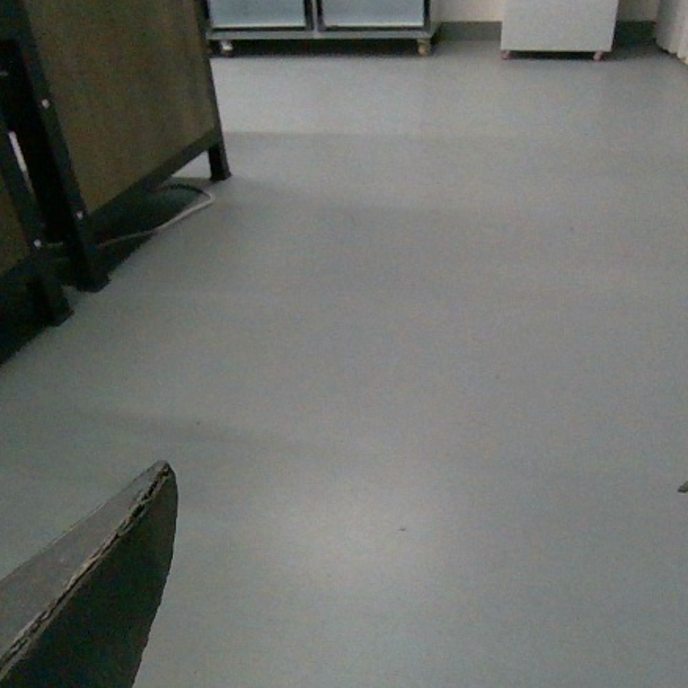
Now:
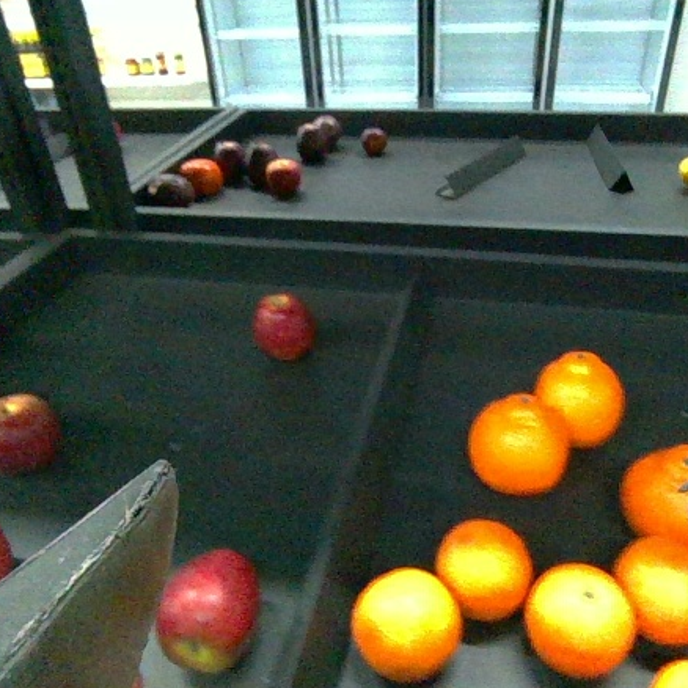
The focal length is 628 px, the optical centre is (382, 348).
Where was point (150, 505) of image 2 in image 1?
on the gripper
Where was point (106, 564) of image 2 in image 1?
on the gripper
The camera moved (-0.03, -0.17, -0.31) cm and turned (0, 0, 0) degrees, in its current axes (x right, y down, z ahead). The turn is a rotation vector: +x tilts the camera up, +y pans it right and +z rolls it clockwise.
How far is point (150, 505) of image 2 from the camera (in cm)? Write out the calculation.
In image 1: it moves with the camera, so can't triangulate
Depth by eye ≈ 8.7 cm
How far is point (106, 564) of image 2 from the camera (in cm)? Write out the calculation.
In image 1: it moves with the camera, so can't triangulate
Depth by eye ≈ 7.6 cm
